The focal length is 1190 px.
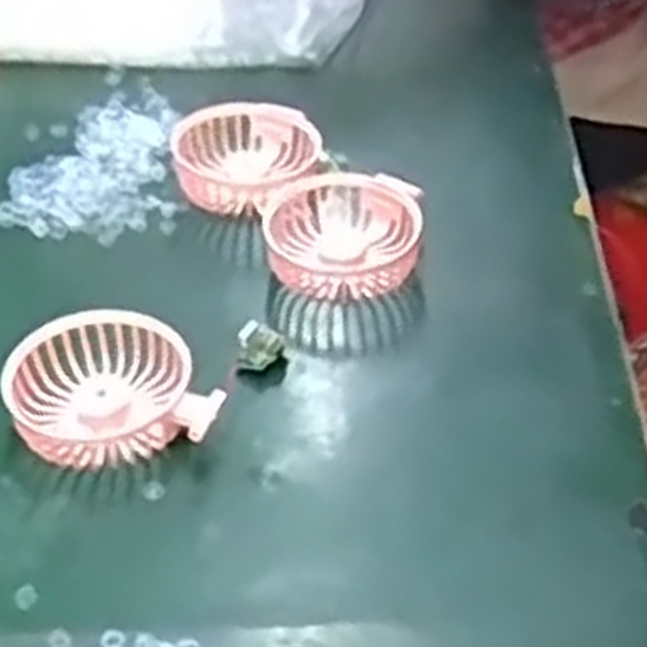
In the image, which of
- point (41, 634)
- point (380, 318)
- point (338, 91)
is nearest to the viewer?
point (41, 634)

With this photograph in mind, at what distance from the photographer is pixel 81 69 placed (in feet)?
2.790

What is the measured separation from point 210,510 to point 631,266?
771mm

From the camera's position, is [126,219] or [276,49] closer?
[126,219]

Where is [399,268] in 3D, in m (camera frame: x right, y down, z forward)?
(0.043, -0.031, 0.676)

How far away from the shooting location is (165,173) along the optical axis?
29.79 inches

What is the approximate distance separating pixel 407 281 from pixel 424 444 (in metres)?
0.124

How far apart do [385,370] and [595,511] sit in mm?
144

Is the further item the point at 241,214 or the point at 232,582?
the point at 241,214

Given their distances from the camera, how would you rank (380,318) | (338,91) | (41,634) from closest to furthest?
(41,634)
(380,318)
(338,91)

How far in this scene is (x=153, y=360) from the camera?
626 millimetres

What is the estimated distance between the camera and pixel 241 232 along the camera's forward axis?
73.2 centimetres

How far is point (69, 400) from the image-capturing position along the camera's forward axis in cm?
60.5

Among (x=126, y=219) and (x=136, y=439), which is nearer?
(x=136, y=439)

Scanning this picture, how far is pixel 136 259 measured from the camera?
712 millimetres

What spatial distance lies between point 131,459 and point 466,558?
0.171 m

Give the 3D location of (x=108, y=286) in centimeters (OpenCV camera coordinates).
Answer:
(-12.1, -2.0, 68.8)

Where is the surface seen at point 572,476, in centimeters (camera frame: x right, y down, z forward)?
(12.2, 7.5, 57.3)

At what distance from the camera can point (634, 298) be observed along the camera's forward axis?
125.7 centimetres

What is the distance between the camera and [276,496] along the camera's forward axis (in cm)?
57.1

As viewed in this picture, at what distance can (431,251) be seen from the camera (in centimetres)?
70.4

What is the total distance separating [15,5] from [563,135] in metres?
0.383

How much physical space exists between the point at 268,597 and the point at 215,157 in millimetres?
327
